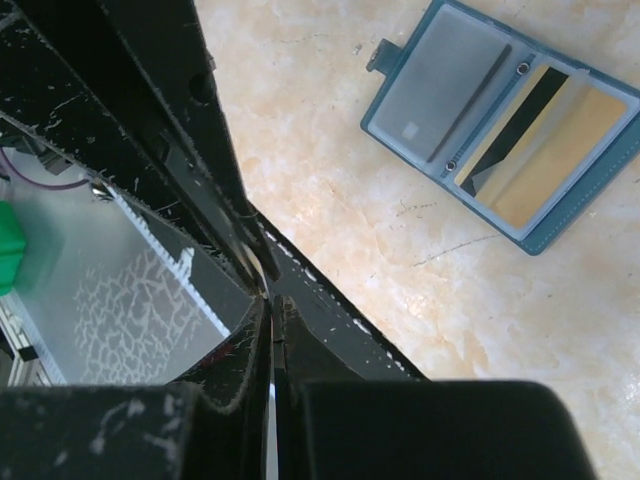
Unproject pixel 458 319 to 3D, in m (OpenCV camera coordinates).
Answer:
(0.099, 0.057, 0.319)

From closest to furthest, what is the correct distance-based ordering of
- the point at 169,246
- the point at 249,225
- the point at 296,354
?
the point at 296,354
the point at 249,225
the point at 169,246

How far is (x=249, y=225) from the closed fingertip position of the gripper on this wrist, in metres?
0.028

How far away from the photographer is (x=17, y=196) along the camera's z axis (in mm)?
700

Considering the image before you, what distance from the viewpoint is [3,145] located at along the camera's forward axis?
41.3 centimetres

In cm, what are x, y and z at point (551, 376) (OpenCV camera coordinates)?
(14.9, 8.8, 28.9)

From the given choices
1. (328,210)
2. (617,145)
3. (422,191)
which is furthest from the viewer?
(328,210)

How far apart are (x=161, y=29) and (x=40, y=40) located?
28 mm

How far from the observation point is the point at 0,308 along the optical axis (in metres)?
0.786

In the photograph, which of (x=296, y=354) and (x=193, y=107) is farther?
(x=193, y=107)

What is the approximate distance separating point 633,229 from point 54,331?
2.463ft

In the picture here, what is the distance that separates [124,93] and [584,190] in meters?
0.255

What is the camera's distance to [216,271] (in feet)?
1.462

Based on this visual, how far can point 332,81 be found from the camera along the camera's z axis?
1.162ft

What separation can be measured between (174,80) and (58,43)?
0.096 feet

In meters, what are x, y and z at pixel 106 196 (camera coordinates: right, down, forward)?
(-0.280, -0.057, 0.546)

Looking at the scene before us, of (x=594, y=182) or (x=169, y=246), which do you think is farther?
(x=169, y=246)

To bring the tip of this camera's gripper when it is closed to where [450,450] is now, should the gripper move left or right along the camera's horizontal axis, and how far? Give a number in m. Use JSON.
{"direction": "right", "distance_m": 0.025}

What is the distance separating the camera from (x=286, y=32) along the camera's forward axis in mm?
374

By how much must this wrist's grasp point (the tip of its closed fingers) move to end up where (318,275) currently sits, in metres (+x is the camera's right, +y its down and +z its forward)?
(0.013, 0.010, 0.233)

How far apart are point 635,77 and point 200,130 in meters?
0.250

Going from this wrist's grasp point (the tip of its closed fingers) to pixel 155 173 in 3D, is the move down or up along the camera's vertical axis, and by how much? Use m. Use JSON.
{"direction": "up", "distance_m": 0.041}

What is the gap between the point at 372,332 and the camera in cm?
35.8

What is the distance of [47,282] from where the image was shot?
2.176ft

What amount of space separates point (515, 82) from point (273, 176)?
8.23 inches

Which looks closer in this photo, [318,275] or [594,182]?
[594,182]

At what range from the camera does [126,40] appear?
0.100 meters
